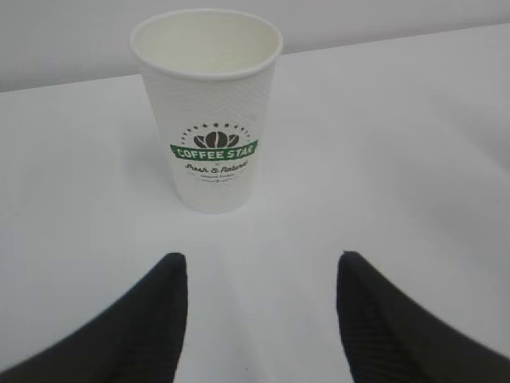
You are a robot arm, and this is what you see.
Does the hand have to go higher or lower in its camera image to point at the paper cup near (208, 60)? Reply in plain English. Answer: Up, as the camera sees it.
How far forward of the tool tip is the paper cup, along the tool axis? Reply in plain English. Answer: Roughly 17.9cm.
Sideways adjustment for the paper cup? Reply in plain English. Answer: Estimate: 3.5cm left.
